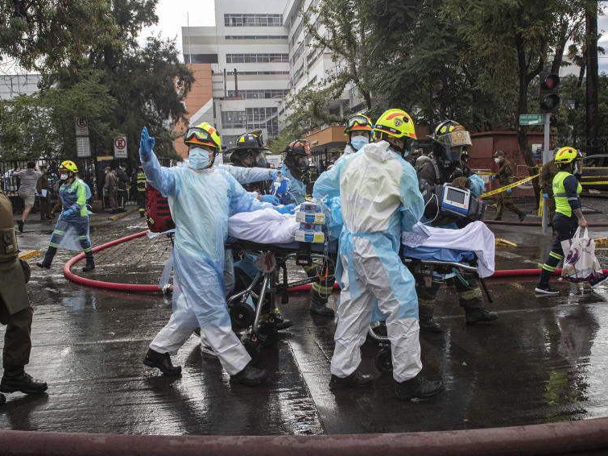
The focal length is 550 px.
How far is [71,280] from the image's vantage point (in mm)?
8474

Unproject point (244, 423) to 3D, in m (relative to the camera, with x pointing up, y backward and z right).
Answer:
(-1.30, -3.69, -0.40)

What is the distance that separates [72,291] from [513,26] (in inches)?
565

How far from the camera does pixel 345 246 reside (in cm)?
416

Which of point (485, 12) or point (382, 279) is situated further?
point (485, 12)

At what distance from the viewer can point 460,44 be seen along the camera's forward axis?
785 inches

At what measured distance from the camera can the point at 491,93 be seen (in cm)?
2162

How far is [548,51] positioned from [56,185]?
1784 cm

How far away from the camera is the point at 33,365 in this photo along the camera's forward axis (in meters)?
4.93

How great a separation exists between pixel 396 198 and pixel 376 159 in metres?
0.32

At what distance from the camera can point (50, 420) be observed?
386cm

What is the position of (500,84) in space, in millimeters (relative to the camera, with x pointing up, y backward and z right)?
(5055, -19258, 6910)

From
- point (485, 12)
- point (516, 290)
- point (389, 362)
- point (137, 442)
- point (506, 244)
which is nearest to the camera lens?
point (137, 442)

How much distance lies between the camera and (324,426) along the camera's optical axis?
361 cm

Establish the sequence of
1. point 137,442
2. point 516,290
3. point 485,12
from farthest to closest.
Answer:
point 485,12
point 516,290
point 137,442

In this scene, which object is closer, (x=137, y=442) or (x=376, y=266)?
(x=137, y=442)

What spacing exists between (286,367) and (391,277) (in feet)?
4.54

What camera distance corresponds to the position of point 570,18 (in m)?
16.7

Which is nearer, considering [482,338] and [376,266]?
[376,266]

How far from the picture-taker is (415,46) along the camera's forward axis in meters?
21.1

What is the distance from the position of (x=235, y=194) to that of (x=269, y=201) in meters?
1.18

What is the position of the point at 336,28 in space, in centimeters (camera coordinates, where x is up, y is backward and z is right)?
(1018, -2815, 165)

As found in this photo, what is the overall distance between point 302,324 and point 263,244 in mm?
1564
